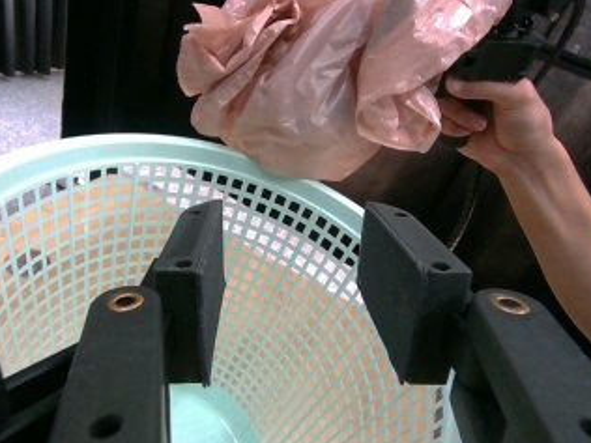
(1) What depth would a depth sensor at the camera report for point column 272, row 131? Reply in plain English.
Solution: 28 cm or so.
(2) depth check: point column 159, row 189 vs point column 152, row 111, which is farther
Reply in plain English.
Solution: The more distant is point column 152, row 111.
(3) Nearer to camera: point column 436, row 200, or point column 58, row 51? Reply in plain English.
Solution: Point column 436, row 200 is nearer.
(4) How far does point column 187, row 114 lie from the point of view of this shot? Reply in plain English.
Solution: Roughly 149 cm.
(5) Report the depth value at point column 143, row 247. Reply in plain English.
Solution: Depth: 29 cm.
(6) How far does point column 159, row 189 sit from point column 152, row 111? Reply in plain English.
Solution: Estimated: 141 cm.
